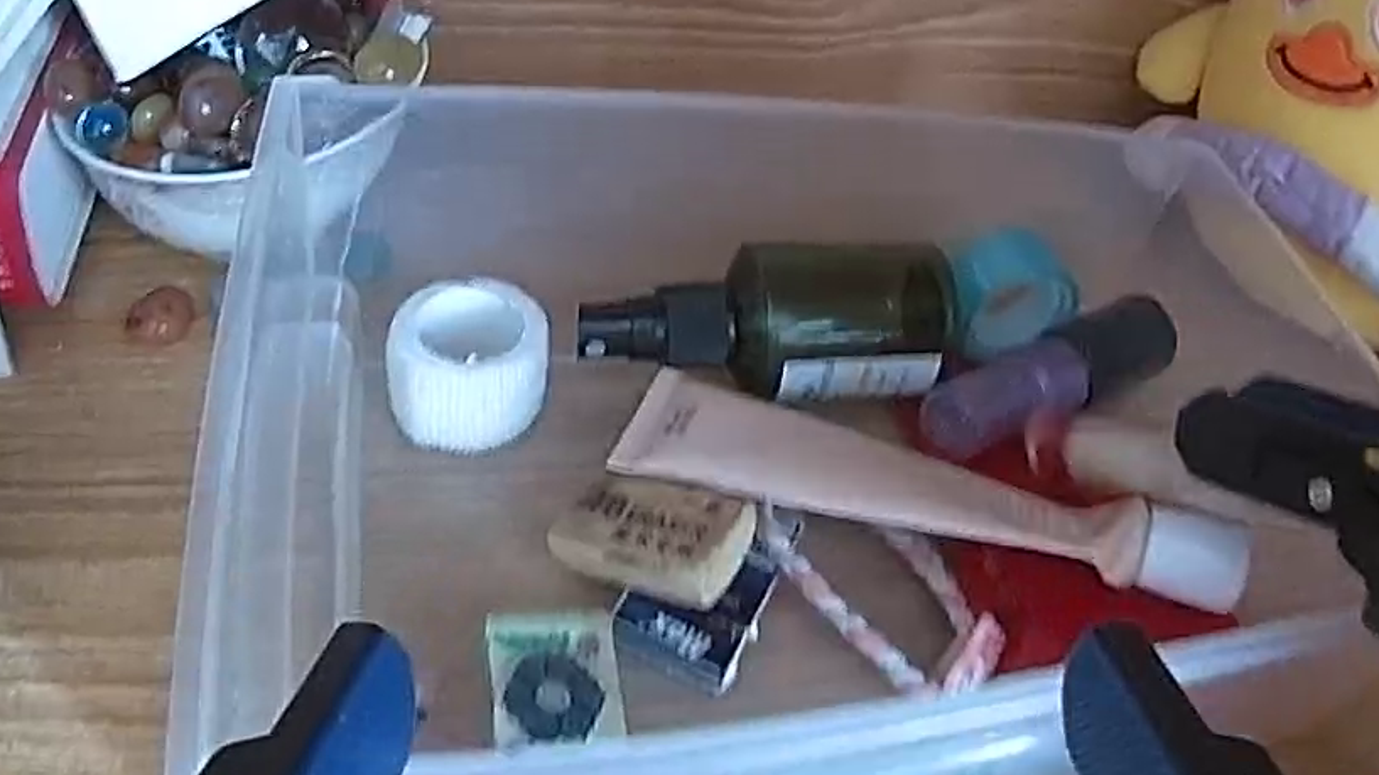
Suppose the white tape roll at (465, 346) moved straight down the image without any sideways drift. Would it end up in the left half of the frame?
Yes.

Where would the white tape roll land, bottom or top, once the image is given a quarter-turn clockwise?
Top.

